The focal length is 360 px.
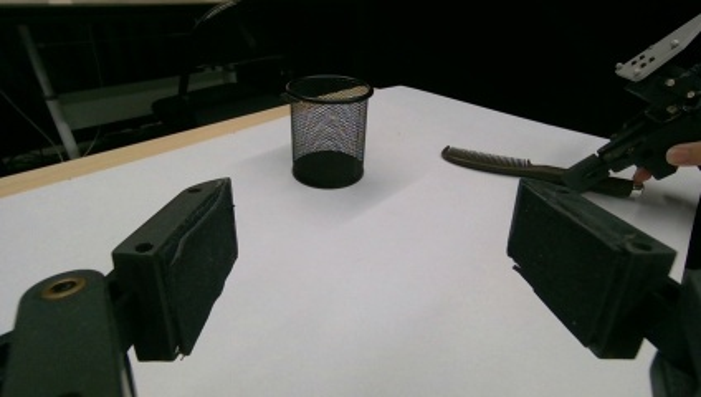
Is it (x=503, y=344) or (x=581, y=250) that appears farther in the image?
(x=503, y=344)

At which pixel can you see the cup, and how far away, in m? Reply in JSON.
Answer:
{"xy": [329, 131], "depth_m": 0.355}

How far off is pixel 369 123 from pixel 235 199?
0.884ft

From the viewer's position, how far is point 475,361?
0.733ft

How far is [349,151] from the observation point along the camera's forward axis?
37.4cm

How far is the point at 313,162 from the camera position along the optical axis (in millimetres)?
376

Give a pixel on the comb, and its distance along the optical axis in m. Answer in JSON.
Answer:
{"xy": [496, 162], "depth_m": 0.433}

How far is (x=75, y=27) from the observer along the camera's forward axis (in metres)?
1.399

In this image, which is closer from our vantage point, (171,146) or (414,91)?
(171,146)

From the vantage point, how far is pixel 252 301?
255 millimetres

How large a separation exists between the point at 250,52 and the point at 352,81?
33.37 inches

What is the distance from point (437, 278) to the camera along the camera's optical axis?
283 millimetres

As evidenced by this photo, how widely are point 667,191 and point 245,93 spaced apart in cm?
126.0

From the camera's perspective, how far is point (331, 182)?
38.7 centimetres

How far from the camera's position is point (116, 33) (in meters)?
1.493

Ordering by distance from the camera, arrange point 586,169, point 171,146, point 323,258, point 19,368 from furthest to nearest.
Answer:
point 171,146, point 586,169, point 323,258, point 19,368

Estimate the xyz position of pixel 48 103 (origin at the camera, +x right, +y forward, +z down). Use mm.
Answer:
(-1100, 1299, -347)

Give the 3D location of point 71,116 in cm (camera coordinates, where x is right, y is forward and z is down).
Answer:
(-109.7, 140.2, -32.3)
